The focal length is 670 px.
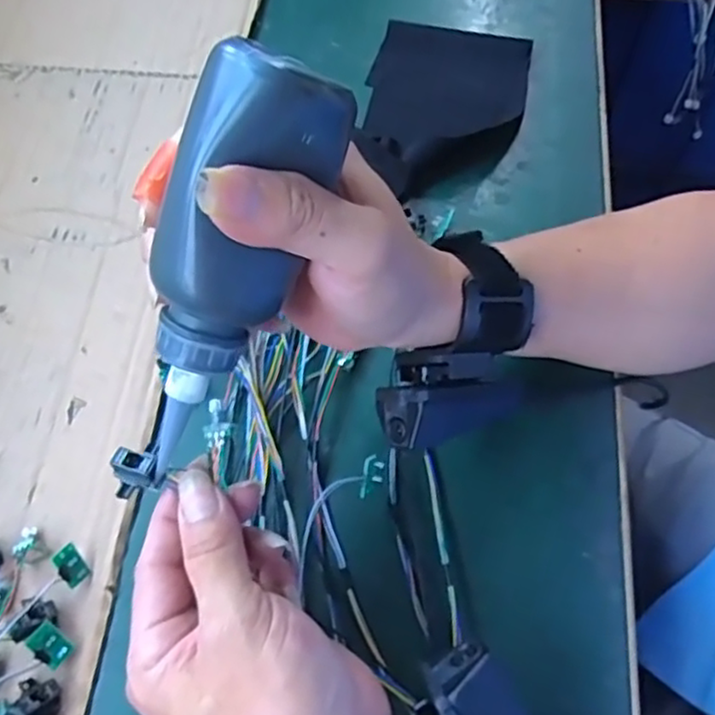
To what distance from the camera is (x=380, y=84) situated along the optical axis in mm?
463

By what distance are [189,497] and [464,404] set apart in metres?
0.127

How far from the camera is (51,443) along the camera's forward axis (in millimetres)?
357

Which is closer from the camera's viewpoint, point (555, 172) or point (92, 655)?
point (92, 655)

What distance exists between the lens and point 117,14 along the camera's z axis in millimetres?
495

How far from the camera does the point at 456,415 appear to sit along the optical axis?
304 mm

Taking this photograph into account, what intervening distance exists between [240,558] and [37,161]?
0.320m

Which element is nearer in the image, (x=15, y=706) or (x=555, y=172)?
(x=15, y=706)

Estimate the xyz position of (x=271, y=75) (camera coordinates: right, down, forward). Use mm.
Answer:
(-24, -80, 192)

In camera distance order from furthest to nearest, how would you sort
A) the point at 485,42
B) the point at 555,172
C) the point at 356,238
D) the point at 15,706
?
the point at 485,42
the point at 555,172
the point at 15,706
the point at 356,238

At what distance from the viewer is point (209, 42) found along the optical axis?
0.474m

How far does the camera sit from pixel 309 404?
0.356 meters

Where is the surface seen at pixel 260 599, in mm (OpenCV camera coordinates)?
(-34, 84, 234)

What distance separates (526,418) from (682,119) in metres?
0.623

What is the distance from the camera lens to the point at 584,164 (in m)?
0.426

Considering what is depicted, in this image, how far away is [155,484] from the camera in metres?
0.259

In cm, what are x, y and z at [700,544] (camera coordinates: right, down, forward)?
(21.7, 11.8, 42.5)

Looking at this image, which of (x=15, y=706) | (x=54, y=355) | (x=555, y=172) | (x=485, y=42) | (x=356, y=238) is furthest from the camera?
(x=485, y=42)

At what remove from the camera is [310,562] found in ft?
1.070

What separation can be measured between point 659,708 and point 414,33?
463mm

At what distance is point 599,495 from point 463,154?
0.215m

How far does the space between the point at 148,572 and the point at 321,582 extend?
9.8cm

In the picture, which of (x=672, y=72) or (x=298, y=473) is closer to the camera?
(x=298, y=473)
